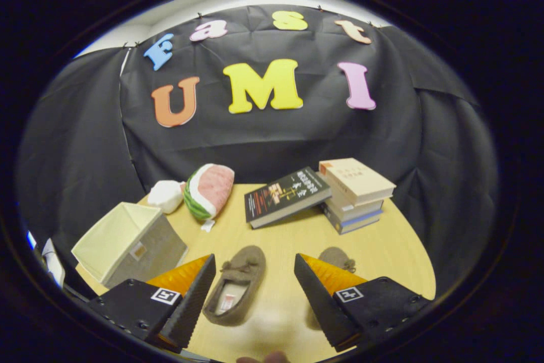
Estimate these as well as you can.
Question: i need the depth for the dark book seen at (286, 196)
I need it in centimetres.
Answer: 46.6 centimetres

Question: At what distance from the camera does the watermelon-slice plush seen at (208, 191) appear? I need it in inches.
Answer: 19.6 inches

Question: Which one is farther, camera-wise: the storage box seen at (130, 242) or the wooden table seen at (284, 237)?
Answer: The wooden table

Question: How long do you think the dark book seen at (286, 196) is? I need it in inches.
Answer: 10.2 inches

